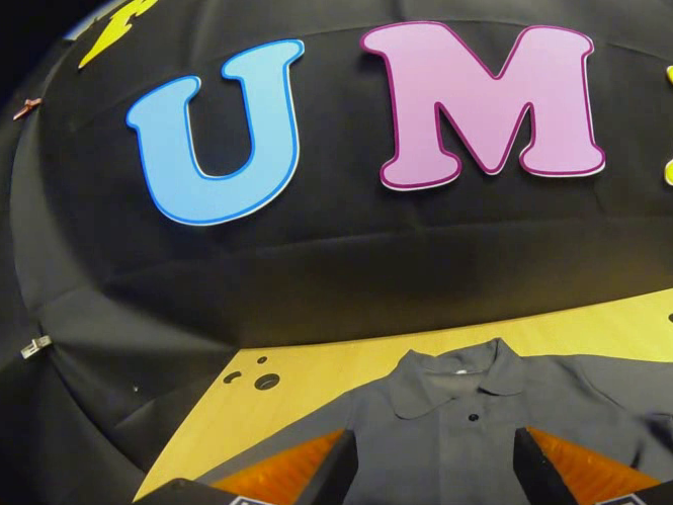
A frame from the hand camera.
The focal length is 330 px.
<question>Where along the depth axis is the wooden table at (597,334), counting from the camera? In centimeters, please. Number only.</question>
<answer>41.5</answer>
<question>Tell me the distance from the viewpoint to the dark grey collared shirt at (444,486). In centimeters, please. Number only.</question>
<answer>23.4</answer>
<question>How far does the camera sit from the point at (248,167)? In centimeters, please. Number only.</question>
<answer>49.2</answer>
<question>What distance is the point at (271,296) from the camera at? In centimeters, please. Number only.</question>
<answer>62.1</answer>
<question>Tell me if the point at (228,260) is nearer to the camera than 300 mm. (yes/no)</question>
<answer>no</answer>
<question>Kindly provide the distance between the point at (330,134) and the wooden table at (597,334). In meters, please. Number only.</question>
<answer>0.591</answer>
